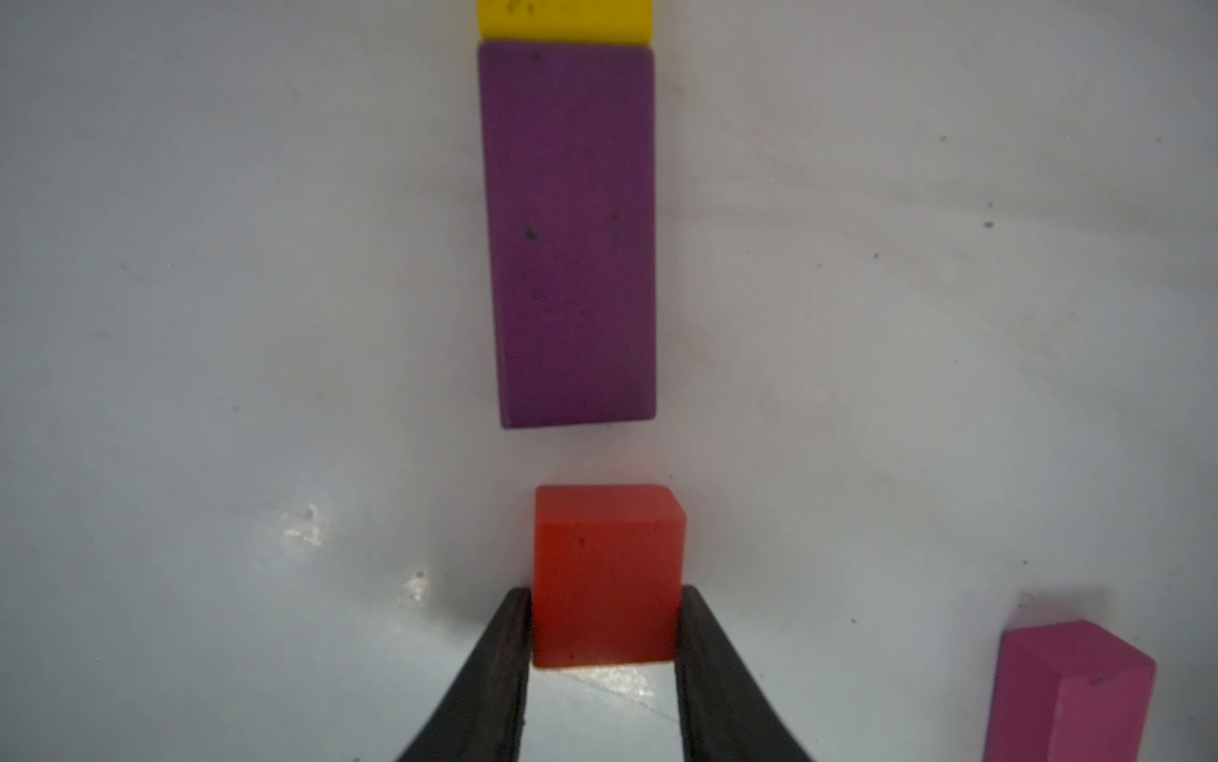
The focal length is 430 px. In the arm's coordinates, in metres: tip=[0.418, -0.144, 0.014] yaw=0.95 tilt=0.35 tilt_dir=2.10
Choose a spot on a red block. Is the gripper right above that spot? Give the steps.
Red block: pixel (611, 533)
Spot straight below the gripper: (604, 612)
Gap right in the image: about 0.000 m
Gap up in the image: about 0.024 m
Image right, in the arm's axes = (cos(yaw), sin(yaw)) = (cos(0.95), sin(0.95)) = (0.582, 0.813)
Image up, in the arm's axes = (-sin(yaw), cos(yaw)) = (-0.813, 0.582)
Move = gap right * image right + gap up * image up = 0.000 * (0.582, 0.813) + 0.024 * (-0.813, 0.582) = (-0.020, 0.014) m
New position = tip + move = (0.418, -0.144) + (-0.020, 0.014) = (0.398, -0.130) m
Length of the move = sqrt((-0.020)^2 + 0.014^2) = 0.024 m
Lined up (within 0.02 m)? 0.024 >= 0.02, so no
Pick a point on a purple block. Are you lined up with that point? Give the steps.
Purple block: pixel (568, 99)
Spot straight below the gripper: (604, 612)
Gap right in the image: about -0.007 m
Gap up in the image: about 0.094 m
Image right, in the arm's axes = (cos(yaw), sin(yaw)) = (cos(0.95), sin(0.95)) = (0.582, 0.813)
Image up, in the arm's axes = (-sin(yaw), cos(yaw)) = (-0.813, 0.582)
Move = gap right * image right + gap up * image up = -0.007 * (0.582, 0.813) + 0.094 * (-0.813, 0.582) = (-0.080, 0.049) m
New position = tip + move = (0.418, -0.144) + (-0.080, 0.049) = (0.338, -0.095) m
Length of the move = sqrt((-0.080)^2 + 0.049^2) = 0.094 m
Lined up (within 0.02 m)? 0.094 >= 0.02, so no
